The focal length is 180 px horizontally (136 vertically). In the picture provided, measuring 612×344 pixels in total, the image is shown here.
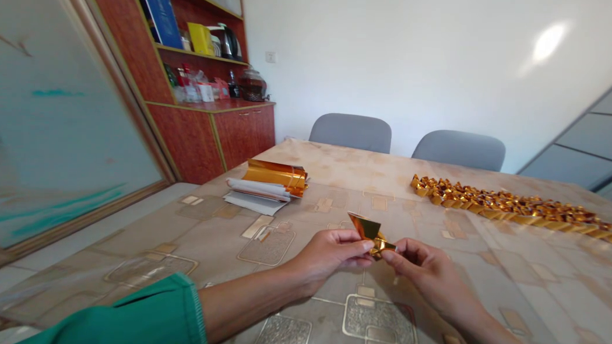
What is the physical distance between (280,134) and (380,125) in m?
1.294

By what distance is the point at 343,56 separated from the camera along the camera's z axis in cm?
148.2

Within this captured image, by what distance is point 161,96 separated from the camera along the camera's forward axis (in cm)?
118.1

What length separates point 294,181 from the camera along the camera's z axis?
0.481 meters

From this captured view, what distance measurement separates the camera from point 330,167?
62.0 cm

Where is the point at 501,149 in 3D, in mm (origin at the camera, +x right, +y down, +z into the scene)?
(869, -138, 668)

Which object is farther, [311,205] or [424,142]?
[424,142]

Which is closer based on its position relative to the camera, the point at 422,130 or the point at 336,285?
the point at 336,285

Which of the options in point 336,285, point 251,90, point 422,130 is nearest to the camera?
point 336,285

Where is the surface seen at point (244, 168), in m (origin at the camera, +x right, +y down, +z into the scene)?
(-0.169, -0.014, 0.570)

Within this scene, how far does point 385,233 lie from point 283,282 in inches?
9.09

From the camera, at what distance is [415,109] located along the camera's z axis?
4.406ft

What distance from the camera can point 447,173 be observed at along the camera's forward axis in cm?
61.7

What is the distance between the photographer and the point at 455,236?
33.2cm

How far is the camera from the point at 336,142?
85.2 cm

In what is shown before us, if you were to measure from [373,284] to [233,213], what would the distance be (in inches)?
11.73

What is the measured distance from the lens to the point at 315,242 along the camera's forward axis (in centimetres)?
24.4

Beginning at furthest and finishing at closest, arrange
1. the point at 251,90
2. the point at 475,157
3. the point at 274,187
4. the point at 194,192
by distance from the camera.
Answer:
the point at 251,90 → the point at 475,157 → the point at 194,192 → the point at 274,187

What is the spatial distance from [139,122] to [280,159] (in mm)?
1156

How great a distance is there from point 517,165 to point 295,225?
2.186 m

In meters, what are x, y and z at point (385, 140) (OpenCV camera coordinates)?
(0.399, -0.215, 0.866)

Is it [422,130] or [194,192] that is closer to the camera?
[194,192]

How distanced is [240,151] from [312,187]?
1.249 meters
